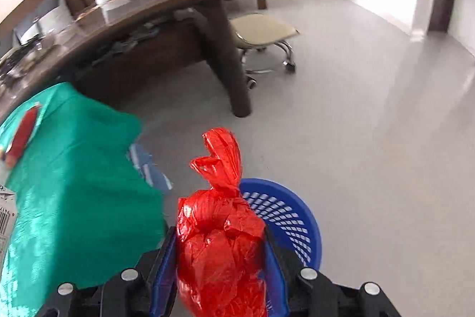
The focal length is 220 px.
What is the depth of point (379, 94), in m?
0.719
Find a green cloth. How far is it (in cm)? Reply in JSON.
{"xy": [89, 215], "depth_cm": 20.0}
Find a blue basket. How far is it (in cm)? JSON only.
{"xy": [292, 223], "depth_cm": 41.7}
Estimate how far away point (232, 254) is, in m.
0.094
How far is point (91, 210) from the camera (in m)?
0.203
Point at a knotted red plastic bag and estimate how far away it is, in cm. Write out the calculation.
Pixel: (220, 233)
Edge pixels: (177, 234), (262, 232)
Size in pixels = √((262 - 177)² + (234 - 232)²) = 85 px
Physical size ≈ 4.2 cm
Distance from the camera = focal length × physical size / size in pixels = 220 × 4.2 / 85 = 10.9 cm
